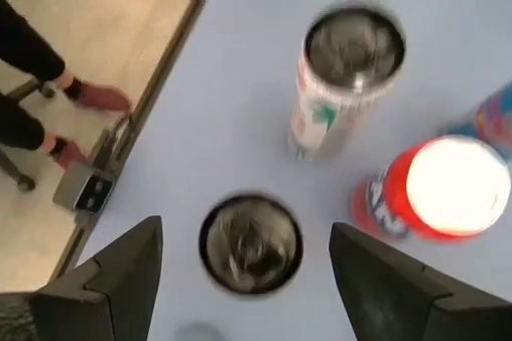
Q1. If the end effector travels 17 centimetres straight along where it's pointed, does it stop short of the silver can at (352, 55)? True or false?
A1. False

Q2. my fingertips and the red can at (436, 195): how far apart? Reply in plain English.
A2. My estimate: 14.1 centimetres.

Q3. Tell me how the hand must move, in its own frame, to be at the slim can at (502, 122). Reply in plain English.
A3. The slim can at (502, 122) is 18.6 centimetres right, 1.6 centimetres up and 13.1 centimetres forward.

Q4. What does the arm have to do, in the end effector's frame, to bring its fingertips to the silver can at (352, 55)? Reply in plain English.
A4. In the end effector's frame, the offset from the fingertips to the silver can at (352, 55) is 6.3 centimetres right, 5.8 centimetres up and 9.8 centimetres forward.

